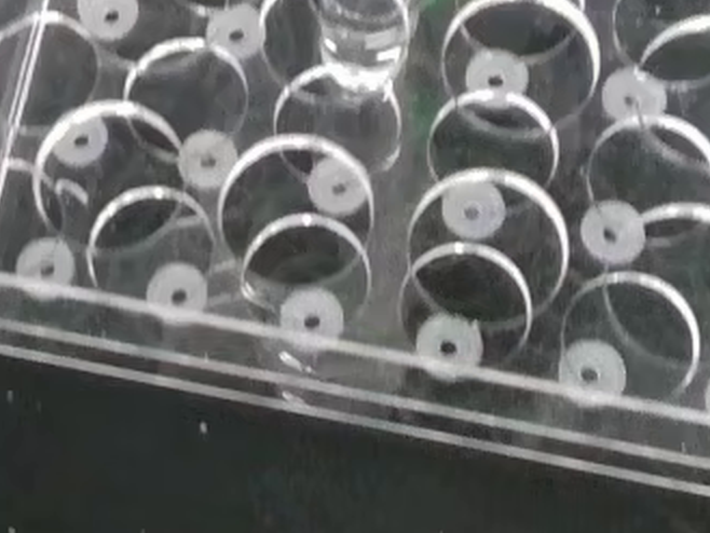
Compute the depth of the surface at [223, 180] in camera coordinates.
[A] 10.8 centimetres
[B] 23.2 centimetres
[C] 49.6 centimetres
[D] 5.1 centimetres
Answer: [B]
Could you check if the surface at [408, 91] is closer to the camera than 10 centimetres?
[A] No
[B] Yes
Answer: [A]
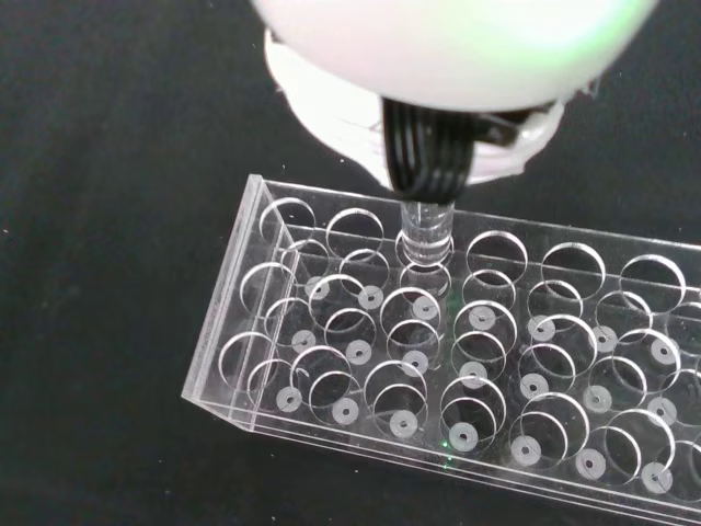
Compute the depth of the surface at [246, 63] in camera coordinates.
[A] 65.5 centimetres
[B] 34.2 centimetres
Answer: [B]
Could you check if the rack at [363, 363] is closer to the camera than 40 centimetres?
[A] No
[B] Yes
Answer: [B]
